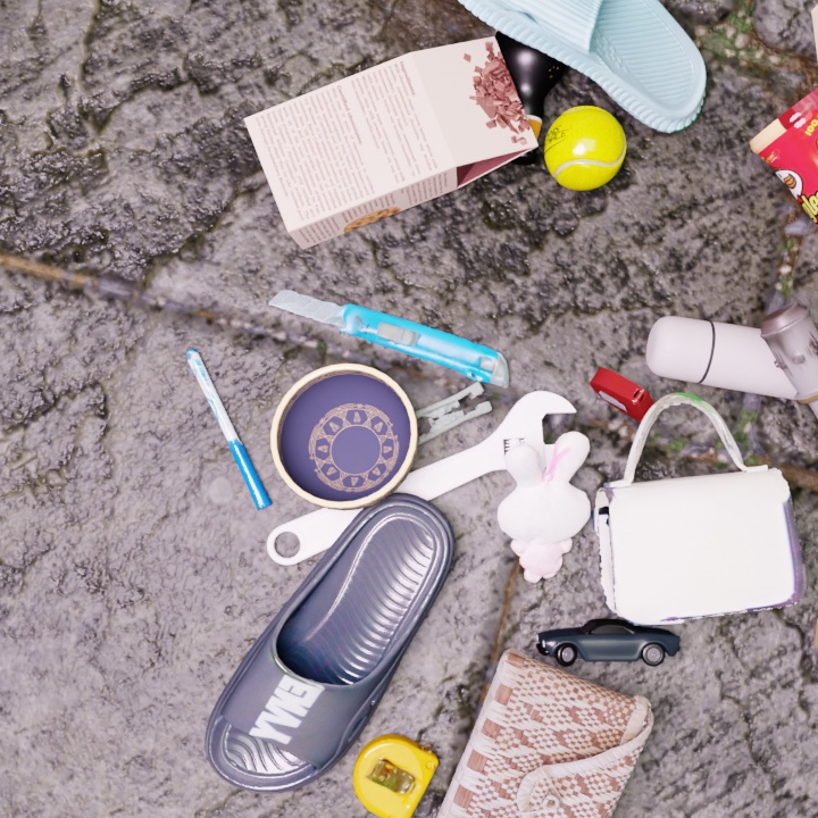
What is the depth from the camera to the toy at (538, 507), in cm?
82.9
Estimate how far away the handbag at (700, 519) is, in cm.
82.5
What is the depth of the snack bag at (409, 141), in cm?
82.6
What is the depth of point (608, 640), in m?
0.81
